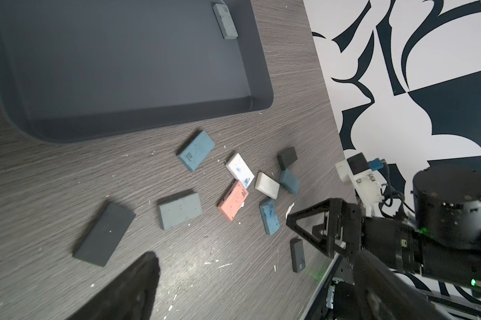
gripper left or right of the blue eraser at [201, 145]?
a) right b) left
a
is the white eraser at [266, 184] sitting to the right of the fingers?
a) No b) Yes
b
